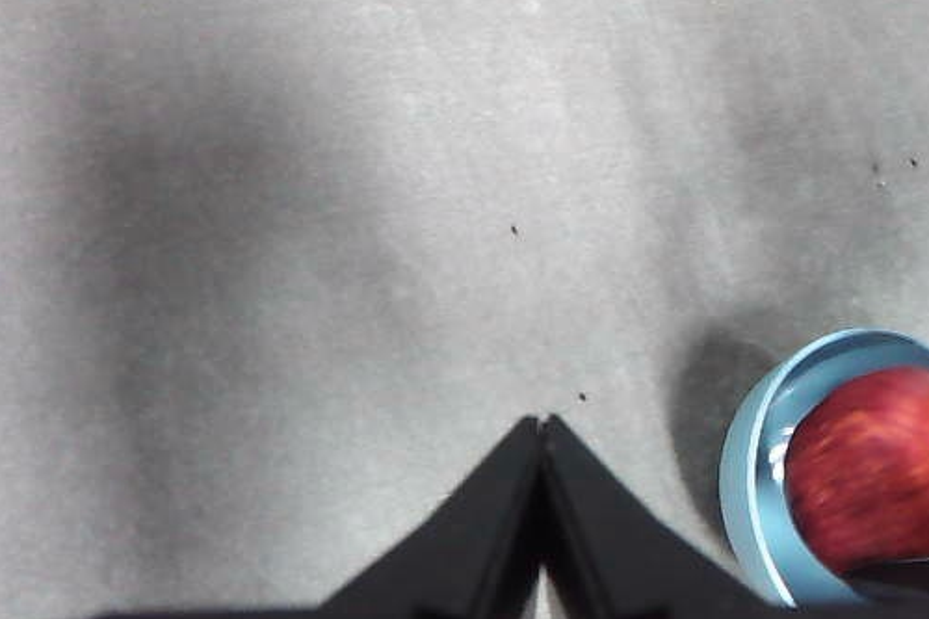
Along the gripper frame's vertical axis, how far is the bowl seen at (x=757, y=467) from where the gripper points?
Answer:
Down: 4.5 inches.
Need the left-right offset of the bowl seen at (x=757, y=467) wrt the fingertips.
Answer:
Right: 3.3 inches.
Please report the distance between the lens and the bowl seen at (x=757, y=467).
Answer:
12.9 inches.
